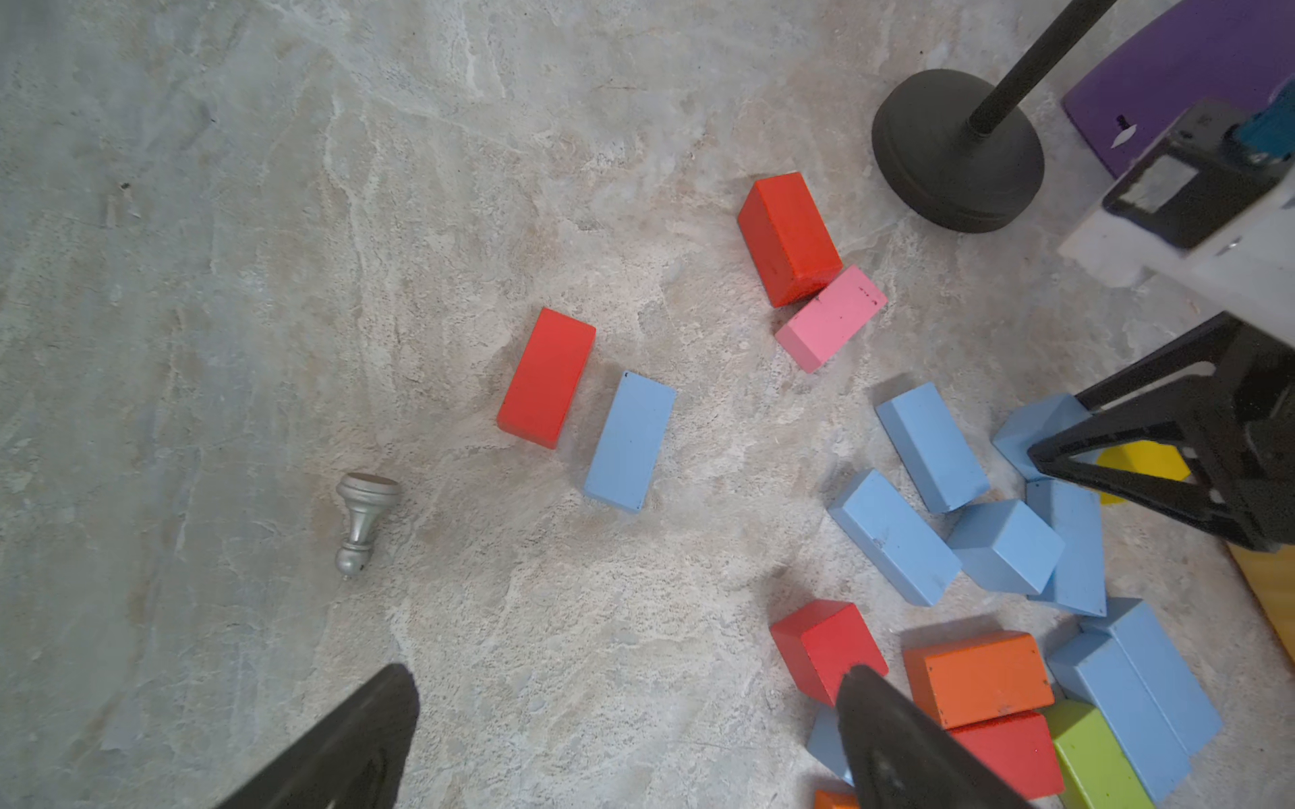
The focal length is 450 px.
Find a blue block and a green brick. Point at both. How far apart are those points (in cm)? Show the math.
Blue block: at (937, 456), depth ≈ 22.6 cm
Green brick: at (1103, 785), depth ≈ 19.5 cm
Offset across the image ≈ 14.0 cm
Depth offset = 22.6 − 19.5 = 3.1 cm
Total distance = √(offset across the image² + depth offset²) = √(14.0² + 3.1²) = 14.3 cm
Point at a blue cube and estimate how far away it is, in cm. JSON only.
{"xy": [1005, 543], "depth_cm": 20.4}
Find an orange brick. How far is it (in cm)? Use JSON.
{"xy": [982, 678], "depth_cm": 20.1}
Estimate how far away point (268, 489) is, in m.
0.199
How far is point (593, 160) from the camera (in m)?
0.265
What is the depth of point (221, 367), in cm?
21.0
